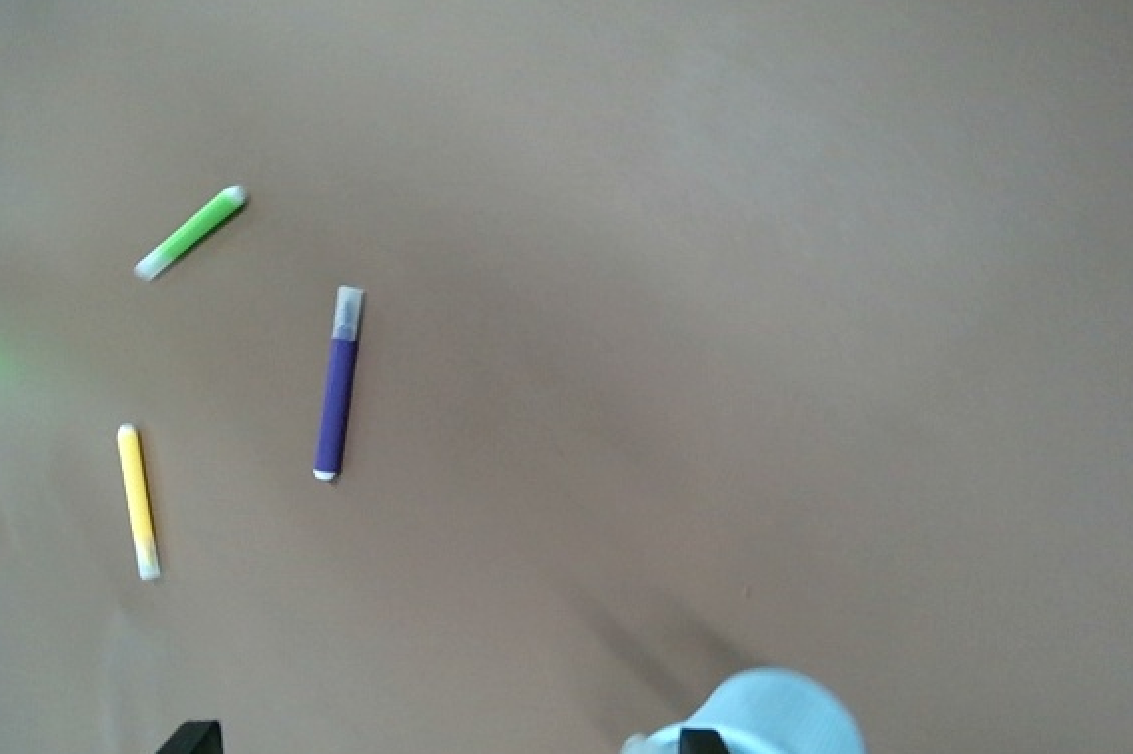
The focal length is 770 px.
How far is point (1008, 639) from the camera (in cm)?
32.9
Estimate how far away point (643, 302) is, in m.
0.414
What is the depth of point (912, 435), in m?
0.347
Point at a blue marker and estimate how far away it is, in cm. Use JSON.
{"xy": [342, 356], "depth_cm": 52.2}
